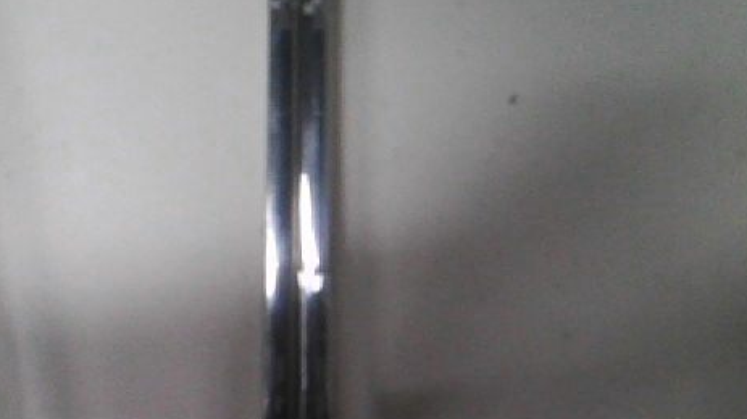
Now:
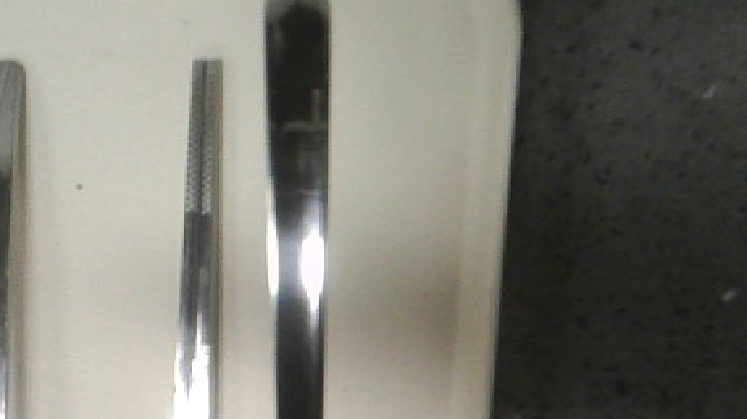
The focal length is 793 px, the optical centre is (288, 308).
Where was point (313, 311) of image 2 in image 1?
moved
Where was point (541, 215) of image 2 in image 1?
out of view
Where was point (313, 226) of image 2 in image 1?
moved
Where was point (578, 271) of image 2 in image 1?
out of view
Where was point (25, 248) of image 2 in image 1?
out of view
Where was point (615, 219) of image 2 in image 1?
out of view
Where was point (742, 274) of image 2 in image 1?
out of view
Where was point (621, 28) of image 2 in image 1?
out of view
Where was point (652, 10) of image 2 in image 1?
out of view
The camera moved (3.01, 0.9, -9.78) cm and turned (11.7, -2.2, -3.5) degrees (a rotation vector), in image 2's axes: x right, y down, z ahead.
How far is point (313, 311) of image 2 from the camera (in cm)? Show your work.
Same point in image 1: it moved, so can't triangulate
Depth by eye: about 9.3 cm
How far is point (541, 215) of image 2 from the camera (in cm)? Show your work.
Same point in image 1: out of view, so can't triangulate
Depth by eye: about 20.7 cm
